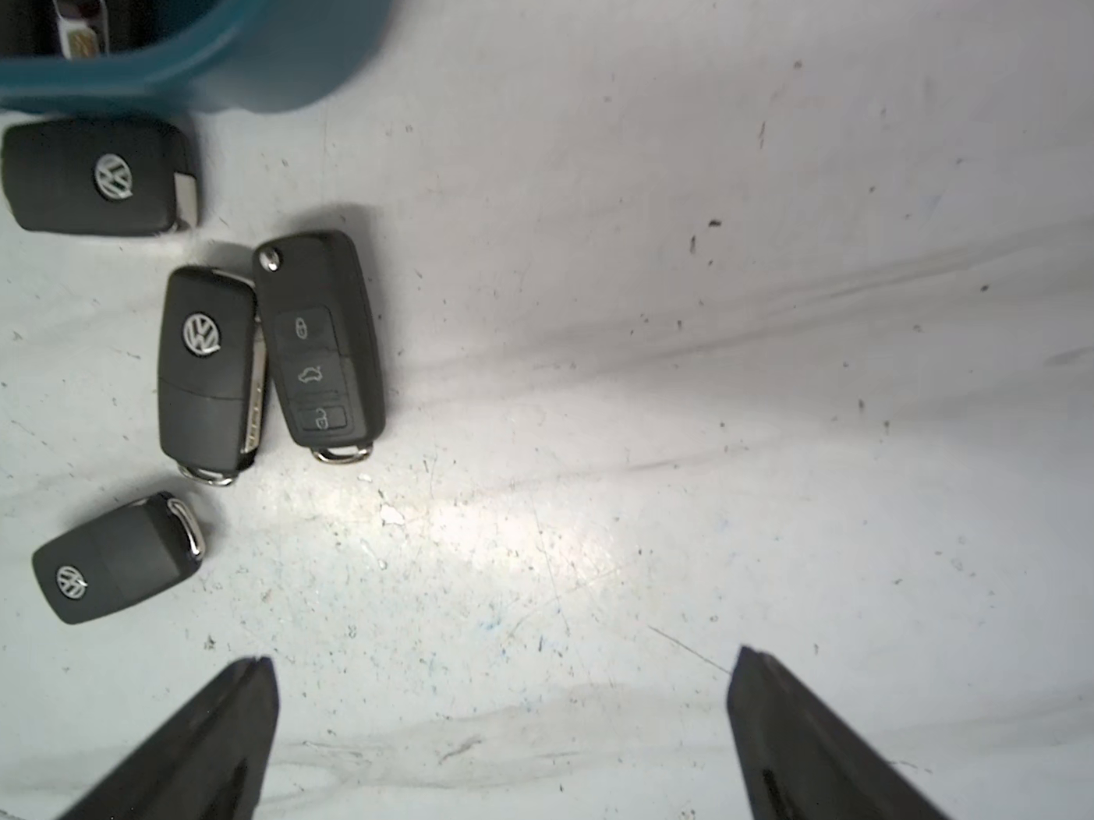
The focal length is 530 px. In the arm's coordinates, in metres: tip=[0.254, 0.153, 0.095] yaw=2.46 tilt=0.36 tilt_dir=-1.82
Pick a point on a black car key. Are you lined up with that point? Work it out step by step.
Black car key: at (125, 556)
Where the gripper would land: (545, 514)
Offset right in the picture ≈ -0.150 m
Offset up in the picture ≈ -0.020 m
Picture right, in the arm's axes = (cos(yaw), sin(yaw)) = (cos(2.46), sin(2.46)) = (-0.777, 0.630)
Picture up, in the arm's axes = (-sin(yaw), cos(yaw)) = (-0.630, -0.777)
Move = offset right × picture right + offset up × picture up = -0.150 × (-0.777, 0.630) + (-0.020) × (-0.630, -0.777) = (0.129, -0.079) m
Target = tip + move = (0.254, 0.153) + (0.129, -0.079) = (0.383, 0.074) m
Length of the move = √(0.129² + (-0.079)²) = 0.151 m
Lined up (within 0.02 m)? 0.151 ≥ 0.02, so no
